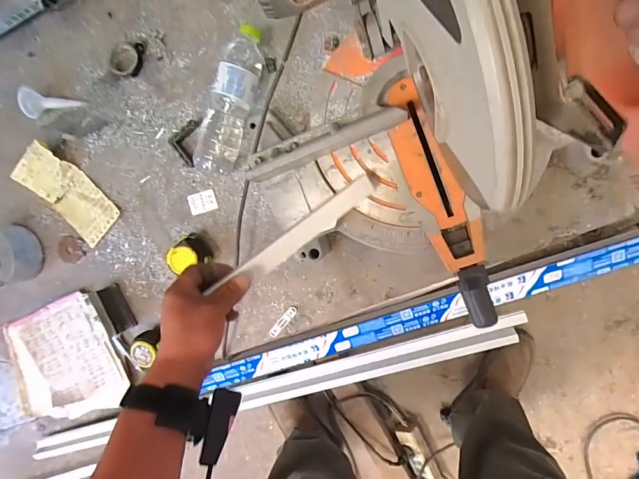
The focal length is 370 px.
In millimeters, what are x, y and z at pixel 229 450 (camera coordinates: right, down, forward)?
(-244, 574, 1012)

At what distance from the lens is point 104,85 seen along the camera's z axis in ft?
2.294

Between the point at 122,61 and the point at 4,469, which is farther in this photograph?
the point at 4,469

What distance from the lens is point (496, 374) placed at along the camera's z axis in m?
0.818

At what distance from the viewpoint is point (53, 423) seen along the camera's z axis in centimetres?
116.9

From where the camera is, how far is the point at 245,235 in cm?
63.2

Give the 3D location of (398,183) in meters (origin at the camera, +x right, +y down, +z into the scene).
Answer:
(0.111, -0.079, 0.519)

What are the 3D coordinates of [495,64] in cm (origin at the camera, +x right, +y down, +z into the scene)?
(8.9, -8.9, 18.8)

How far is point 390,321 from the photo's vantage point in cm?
83.2

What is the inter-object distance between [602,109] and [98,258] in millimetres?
763

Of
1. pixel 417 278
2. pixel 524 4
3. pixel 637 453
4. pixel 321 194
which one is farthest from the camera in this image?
pixel 637 453

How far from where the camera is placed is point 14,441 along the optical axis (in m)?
1.298

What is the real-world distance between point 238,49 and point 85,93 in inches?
12.81

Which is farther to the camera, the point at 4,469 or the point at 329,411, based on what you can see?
the point at 4,469

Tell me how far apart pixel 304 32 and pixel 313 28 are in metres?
0.016

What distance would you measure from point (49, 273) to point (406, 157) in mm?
701

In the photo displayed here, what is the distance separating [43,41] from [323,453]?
1.022 metres

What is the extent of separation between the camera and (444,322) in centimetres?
83.5

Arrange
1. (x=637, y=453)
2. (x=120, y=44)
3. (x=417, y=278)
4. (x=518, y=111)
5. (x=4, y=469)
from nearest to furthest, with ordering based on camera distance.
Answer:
(x=518, y=111) → (x=417, y=278) → (x=120, y=44) → (x=637, y=453) → (x=4, y=469)

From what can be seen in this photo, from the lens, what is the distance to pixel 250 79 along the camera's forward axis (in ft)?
1.945

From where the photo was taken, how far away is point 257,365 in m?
0.880

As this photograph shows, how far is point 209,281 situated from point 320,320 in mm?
257

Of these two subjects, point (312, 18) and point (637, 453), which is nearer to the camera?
point (312, 18)
